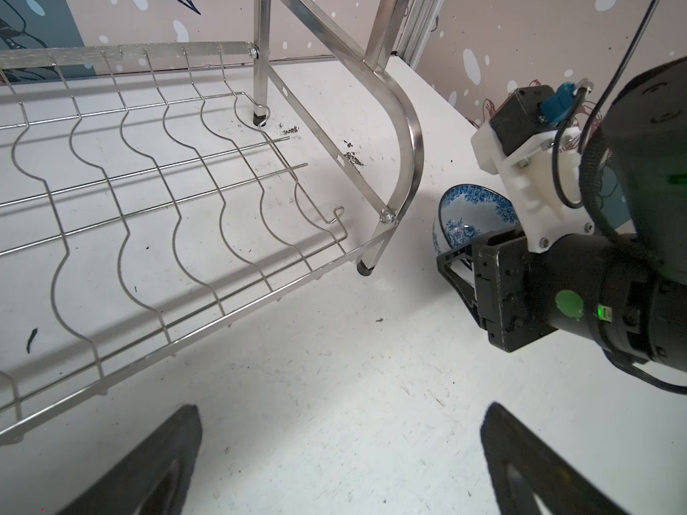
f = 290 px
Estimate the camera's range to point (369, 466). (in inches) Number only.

8.4

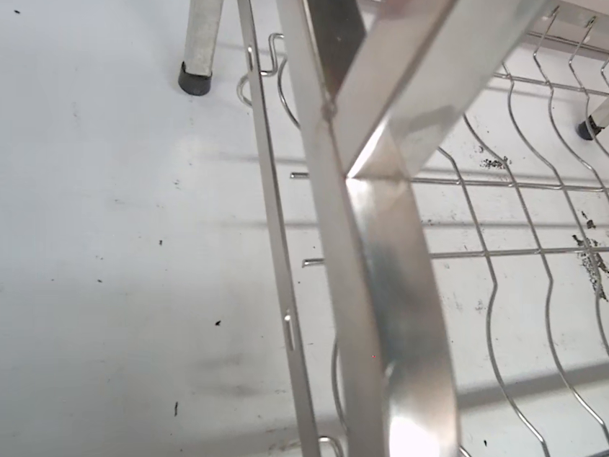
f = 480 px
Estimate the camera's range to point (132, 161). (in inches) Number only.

9.9

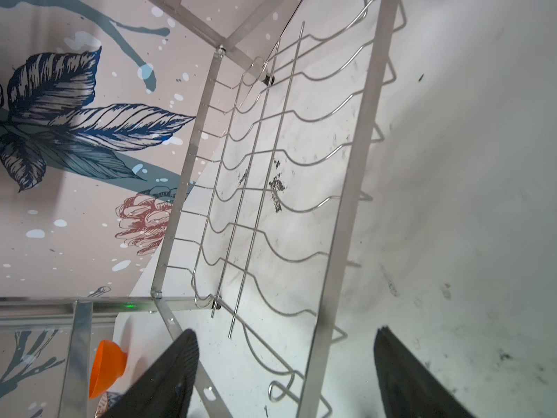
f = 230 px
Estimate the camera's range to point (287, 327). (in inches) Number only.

8.7

